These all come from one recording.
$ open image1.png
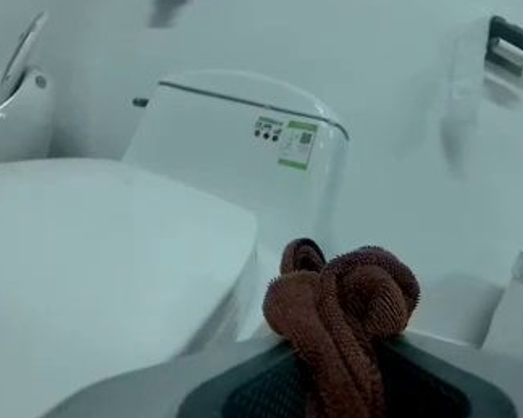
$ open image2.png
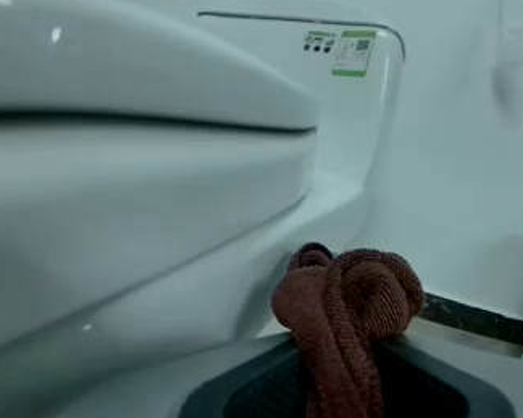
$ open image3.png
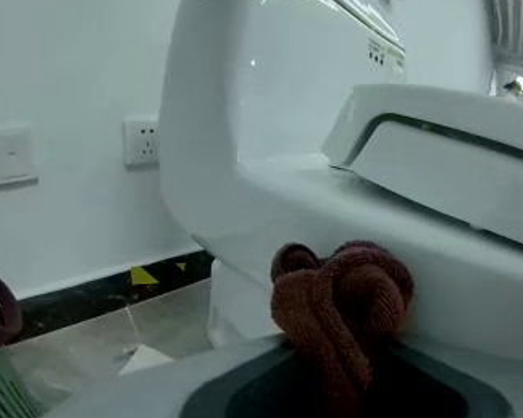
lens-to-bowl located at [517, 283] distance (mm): 60
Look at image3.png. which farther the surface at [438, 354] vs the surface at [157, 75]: surface at [157, 75]
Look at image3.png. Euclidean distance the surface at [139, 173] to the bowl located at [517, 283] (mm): 581
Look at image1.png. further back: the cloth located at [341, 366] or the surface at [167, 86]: surface at [167, 86]
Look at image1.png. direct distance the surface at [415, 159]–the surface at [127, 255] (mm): 699
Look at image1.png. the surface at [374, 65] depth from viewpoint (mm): 593
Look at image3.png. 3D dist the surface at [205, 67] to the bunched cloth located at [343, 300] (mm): 229
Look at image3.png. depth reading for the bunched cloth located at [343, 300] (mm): 81
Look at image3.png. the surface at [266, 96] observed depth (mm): 214
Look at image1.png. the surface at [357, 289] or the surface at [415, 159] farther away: surface at [415, 159]
